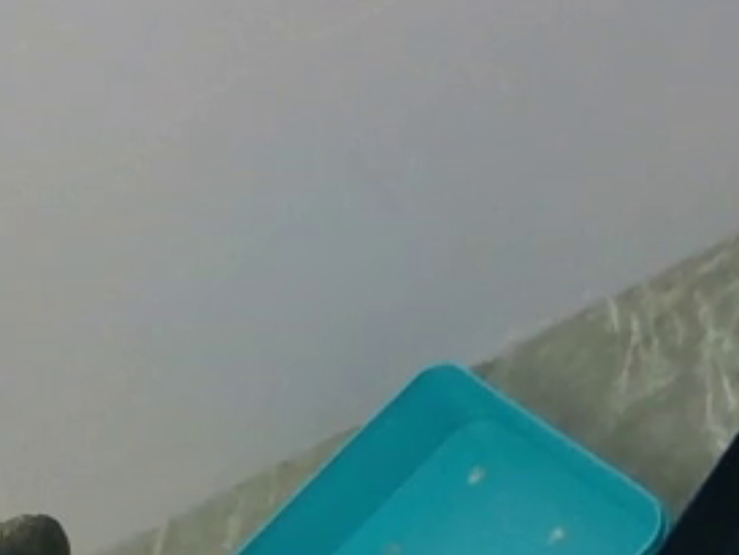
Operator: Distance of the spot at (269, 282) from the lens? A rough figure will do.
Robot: 65 centimetres
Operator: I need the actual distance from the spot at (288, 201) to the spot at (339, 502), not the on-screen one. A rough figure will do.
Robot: 17 centimetres
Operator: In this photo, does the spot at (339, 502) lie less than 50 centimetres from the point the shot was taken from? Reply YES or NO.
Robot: NO
